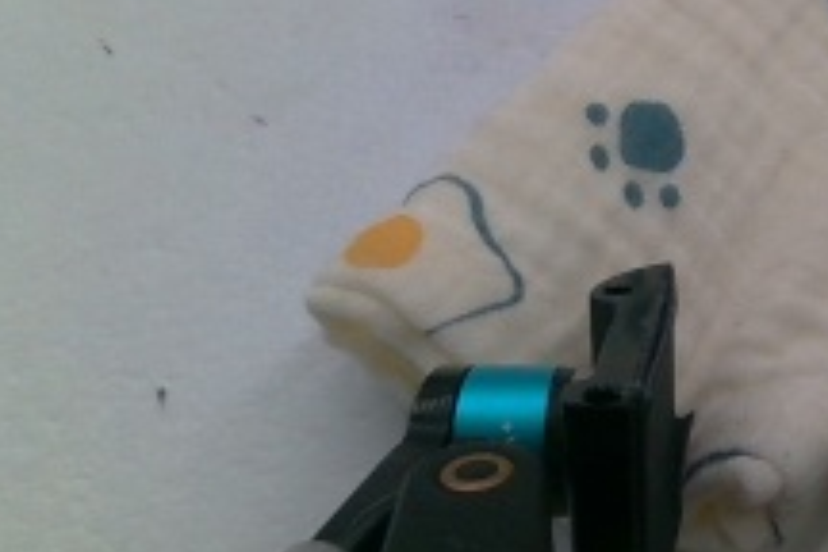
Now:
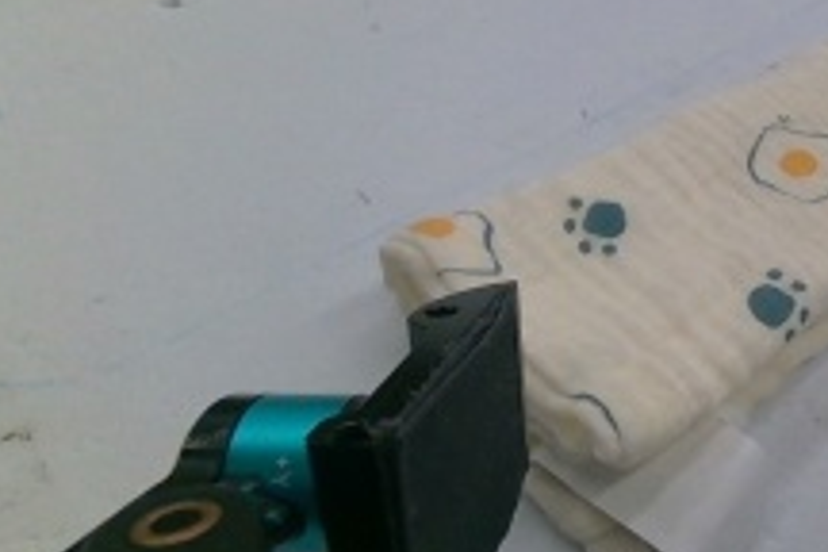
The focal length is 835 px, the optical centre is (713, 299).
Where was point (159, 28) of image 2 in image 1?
out of view
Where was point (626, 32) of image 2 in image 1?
out of view
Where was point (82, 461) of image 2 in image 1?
out of view
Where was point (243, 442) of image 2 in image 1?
on the gripper
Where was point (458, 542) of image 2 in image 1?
on the gripper
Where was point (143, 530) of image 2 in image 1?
on the gripper
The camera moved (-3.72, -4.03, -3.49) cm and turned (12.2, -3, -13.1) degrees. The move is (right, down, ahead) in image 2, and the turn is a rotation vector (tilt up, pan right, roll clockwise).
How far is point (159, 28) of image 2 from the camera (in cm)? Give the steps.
Match in image 1: out of view, so can't triangulate
Estimated depth ~ 23.5 cm
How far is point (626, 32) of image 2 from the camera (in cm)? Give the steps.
Match in image 1: out of view, so can't triangulate
Estimated depth ~ 26.7 cm
